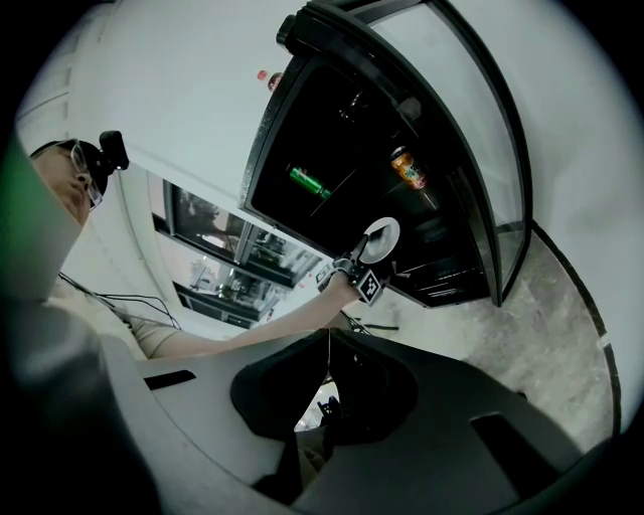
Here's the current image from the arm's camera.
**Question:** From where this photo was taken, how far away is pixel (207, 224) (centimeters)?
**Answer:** 117.2 centimeters

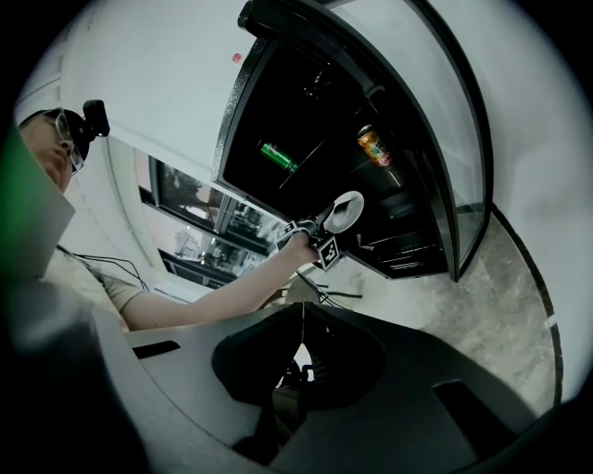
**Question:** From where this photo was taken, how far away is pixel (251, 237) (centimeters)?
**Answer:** 169.0 centimeters

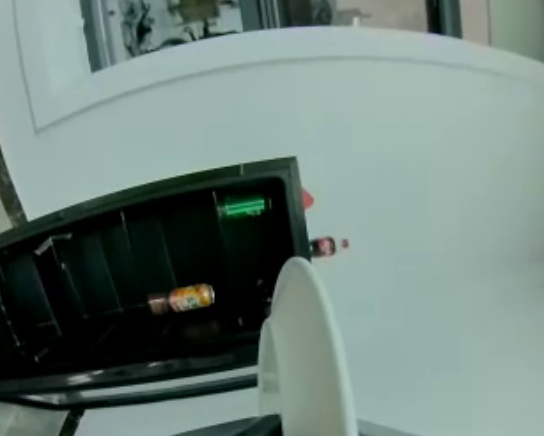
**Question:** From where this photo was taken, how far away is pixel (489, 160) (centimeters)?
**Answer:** 88.8 centimeters

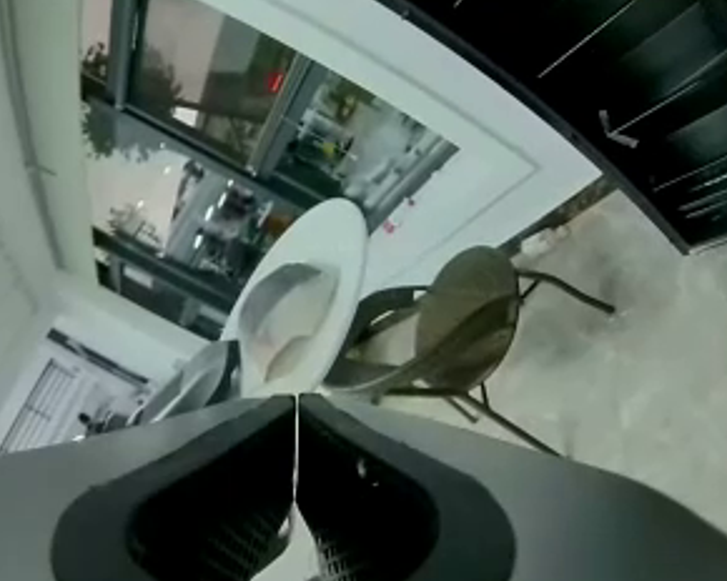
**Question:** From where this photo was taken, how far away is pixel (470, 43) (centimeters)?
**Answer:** 52.8 centimeters

